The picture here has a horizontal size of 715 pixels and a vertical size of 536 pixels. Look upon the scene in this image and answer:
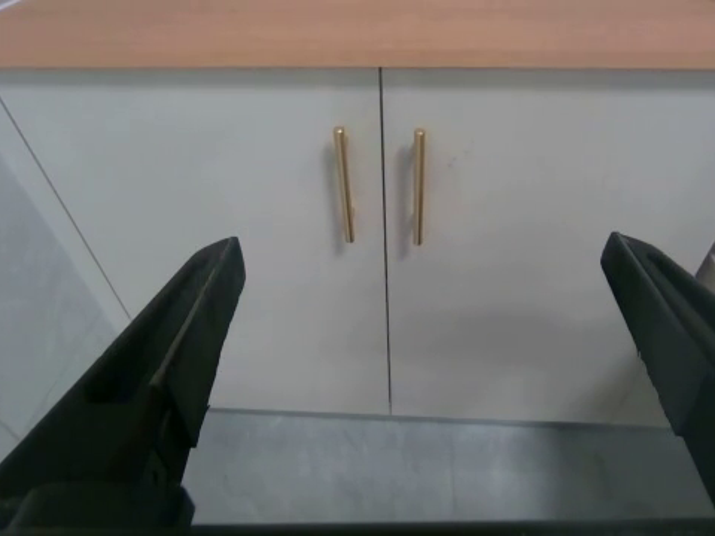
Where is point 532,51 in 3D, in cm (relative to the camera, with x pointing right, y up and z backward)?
(16.4, 20.3, -44.6)

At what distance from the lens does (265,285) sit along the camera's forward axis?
0.731 meters

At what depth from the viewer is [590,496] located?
0.940 meters

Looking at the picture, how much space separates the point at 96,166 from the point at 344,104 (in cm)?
31.9

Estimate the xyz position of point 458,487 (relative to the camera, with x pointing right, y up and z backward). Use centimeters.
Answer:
(20.8, -45.2, -98.1)

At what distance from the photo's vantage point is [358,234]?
645 mm

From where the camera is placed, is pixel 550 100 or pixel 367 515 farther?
pixel 367 515

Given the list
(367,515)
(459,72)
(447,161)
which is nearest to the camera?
(459,72)

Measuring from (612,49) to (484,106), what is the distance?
12.8 centimetres

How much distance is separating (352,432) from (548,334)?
53.0 cm

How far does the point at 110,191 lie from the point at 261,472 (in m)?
0.681

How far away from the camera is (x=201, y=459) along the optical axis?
3.500 feet

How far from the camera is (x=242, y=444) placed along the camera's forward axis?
109.1cm

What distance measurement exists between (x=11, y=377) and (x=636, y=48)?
0.817 meters

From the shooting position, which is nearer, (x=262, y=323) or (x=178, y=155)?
(x=178, y=155)

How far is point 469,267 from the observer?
26.28 inches

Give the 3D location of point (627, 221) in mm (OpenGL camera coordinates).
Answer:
(337, 58, -584)

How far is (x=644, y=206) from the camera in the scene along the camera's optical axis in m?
0.566

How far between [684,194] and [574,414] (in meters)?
0.528

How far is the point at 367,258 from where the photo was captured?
0.675 m

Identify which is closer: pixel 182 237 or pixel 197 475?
pixel 182 237

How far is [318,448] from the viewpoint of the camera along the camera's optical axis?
1070 millimetres

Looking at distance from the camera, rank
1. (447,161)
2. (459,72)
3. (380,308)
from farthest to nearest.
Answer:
(380,308) → (447,161) → (459,72)
